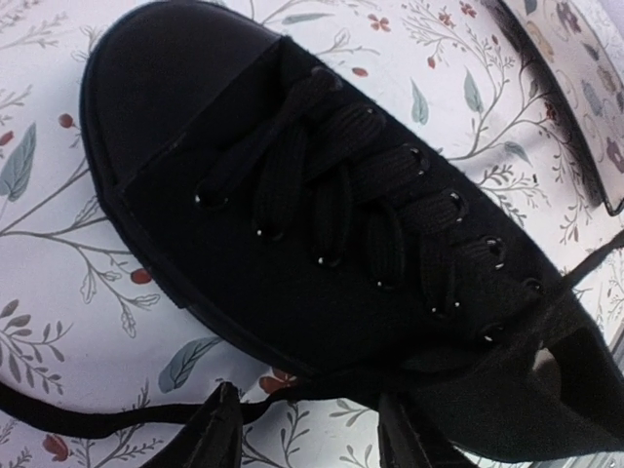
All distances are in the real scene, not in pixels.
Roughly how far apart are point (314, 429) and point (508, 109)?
0.203 m

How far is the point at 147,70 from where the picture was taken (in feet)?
0.261

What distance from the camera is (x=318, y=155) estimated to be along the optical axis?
80mm

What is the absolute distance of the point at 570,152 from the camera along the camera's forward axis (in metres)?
0.189

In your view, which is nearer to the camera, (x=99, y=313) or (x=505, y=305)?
(x=505, y=305)

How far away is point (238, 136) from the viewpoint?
0.079 meters

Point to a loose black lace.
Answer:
(88, 419)

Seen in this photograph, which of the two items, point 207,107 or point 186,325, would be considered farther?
point 186,325

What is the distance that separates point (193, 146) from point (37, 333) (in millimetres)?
92

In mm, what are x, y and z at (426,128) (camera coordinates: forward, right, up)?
(149, 57, 49)

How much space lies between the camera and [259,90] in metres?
0.082

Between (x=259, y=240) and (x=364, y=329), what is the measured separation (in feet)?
0.115

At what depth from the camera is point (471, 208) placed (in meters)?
0.079

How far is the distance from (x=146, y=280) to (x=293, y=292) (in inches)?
2.25

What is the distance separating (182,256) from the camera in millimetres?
82

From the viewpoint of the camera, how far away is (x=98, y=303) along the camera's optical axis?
0.098 m

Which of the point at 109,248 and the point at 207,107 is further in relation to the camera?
the point at 109,248

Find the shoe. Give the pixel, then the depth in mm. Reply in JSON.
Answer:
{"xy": [322, 214], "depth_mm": 81}

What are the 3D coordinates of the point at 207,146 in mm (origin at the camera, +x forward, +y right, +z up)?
(79, -25, 21)
